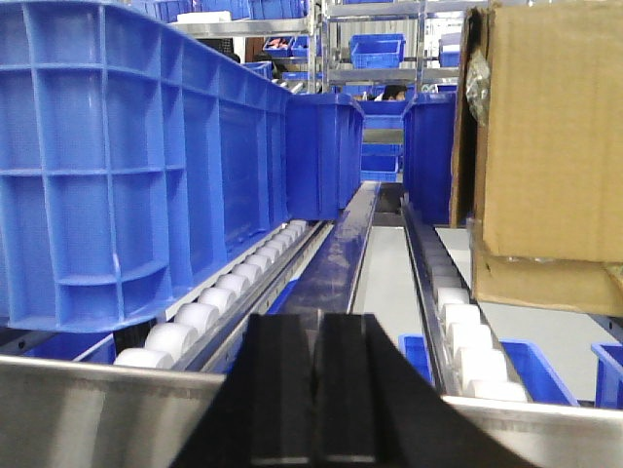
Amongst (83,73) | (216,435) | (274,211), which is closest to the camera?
(216,435)

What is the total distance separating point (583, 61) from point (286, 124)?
40.1cm

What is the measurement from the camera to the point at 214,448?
69 millimetres

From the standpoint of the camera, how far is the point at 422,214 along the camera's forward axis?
0.62 m

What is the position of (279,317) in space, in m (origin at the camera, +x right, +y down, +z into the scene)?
(-0.007, 0.022, 0.109)

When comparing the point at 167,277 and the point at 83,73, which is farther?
the point at 167,277

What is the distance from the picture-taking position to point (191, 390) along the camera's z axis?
185 millimetres

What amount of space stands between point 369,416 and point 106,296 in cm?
21.7

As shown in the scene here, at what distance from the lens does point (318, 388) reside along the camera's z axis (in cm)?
8.5

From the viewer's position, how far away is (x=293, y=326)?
0.10m

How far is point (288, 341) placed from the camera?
9.9cm

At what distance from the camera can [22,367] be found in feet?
0.62

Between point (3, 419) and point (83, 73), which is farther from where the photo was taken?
point (83, 73)

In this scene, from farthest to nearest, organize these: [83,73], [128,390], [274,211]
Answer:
[274,211]
[83,73]
[128,390]

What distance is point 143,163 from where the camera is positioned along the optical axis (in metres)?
0.27

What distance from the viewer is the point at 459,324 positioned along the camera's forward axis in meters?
0.28

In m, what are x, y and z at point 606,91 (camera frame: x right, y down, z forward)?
(0.175, -0.076, 0.287)

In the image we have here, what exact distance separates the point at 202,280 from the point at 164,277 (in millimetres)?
32

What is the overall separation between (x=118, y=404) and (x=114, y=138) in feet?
0.44

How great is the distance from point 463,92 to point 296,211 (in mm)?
332

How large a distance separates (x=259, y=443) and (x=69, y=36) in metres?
0.23

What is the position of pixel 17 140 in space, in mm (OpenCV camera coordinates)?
(-150, -40, 248)
